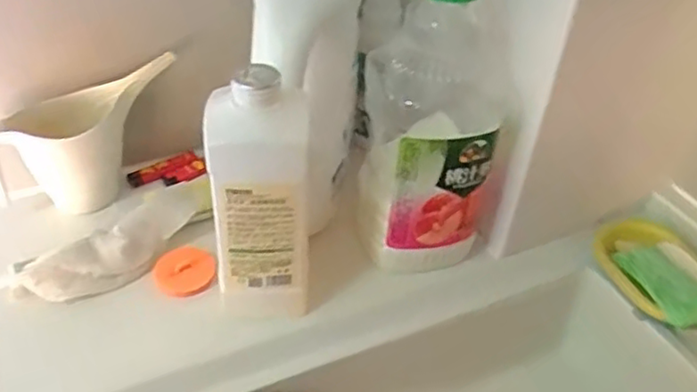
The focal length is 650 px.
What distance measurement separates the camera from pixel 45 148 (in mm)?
628

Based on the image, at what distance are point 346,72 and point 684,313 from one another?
39.0 cm

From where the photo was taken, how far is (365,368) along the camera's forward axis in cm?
60.9

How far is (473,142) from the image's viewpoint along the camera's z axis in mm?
551

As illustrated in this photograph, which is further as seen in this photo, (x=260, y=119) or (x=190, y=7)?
(x=190, y=7)

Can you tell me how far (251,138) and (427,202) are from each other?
0.18 metres

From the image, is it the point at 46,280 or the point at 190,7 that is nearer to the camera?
the point at 46,280

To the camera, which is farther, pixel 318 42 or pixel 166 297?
pixel 166 297

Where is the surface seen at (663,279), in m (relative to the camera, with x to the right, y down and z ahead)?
(0.310, 0.082, 0.643)

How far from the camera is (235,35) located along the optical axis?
2.292ft

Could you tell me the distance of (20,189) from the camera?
68.0 centimetres

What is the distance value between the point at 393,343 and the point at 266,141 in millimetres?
242

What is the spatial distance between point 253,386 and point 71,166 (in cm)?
29.4

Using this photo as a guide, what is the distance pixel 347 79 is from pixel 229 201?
0.621 ft

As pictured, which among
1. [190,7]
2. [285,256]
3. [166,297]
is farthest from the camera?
[190,7]

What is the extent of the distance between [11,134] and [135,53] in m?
0.17

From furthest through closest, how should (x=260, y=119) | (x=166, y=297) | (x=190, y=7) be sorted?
1. (x=190, y=7)
2. (x=166, y=297)
3. (x=260, y=119)

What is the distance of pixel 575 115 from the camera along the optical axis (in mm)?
595

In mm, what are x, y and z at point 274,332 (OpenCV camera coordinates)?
(-67, 125, 595)

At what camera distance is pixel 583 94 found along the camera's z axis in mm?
586

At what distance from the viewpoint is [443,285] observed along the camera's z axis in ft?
2.11

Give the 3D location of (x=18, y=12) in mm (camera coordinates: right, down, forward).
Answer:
(-327, -182, 647)

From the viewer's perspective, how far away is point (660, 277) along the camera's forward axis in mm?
645
